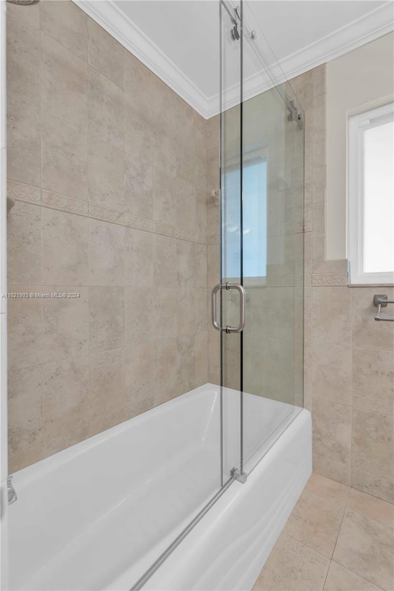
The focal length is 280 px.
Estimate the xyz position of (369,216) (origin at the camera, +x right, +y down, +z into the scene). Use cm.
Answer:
(100, -46, 164)

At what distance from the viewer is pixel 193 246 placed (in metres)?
2.11

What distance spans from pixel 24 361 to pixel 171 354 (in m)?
0.92

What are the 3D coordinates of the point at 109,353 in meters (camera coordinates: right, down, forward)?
(-0.46, 0.31, 1.50)

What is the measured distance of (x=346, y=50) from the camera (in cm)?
162

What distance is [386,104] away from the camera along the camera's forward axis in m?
1.54

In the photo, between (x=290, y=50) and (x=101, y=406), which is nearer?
(x=101, y=406)

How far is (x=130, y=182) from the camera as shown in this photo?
5.27 feet

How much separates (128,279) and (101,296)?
196 millimetres

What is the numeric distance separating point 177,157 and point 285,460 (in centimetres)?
193

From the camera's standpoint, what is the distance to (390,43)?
1500mm

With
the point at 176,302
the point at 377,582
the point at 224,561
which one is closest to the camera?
the point at 224,561

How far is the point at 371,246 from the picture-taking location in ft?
5.36

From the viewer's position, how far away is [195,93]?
2.05m

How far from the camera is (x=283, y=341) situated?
1.60m

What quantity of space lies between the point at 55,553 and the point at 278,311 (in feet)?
4.60

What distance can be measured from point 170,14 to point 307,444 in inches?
99.3

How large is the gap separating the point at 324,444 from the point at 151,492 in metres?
1.05

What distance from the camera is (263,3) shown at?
1473 millimetres

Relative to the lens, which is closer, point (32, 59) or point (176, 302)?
point (32, 59)

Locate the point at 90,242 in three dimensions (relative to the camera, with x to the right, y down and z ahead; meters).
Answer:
(-0.53, -0.26, 1.40)

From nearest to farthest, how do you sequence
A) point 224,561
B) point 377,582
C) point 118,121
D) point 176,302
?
point 224,561
point 377,582
point 118,121
point 176,302

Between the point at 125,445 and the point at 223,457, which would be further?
the point at 125,445
